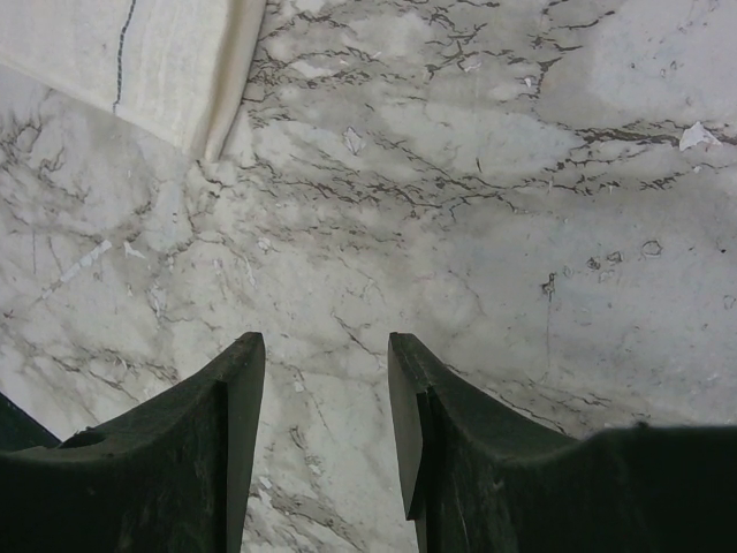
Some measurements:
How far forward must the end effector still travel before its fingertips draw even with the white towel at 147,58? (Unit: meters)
approximately 0.169 meters
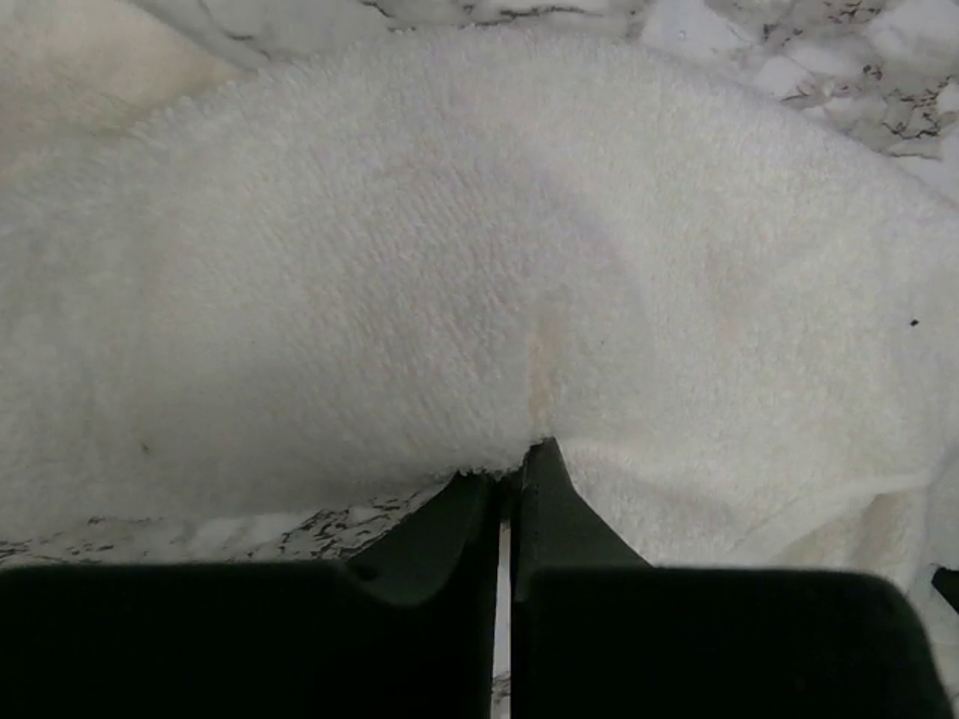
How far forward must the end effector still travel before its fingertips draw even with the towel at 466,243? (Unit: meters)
approximately 0.027 meters
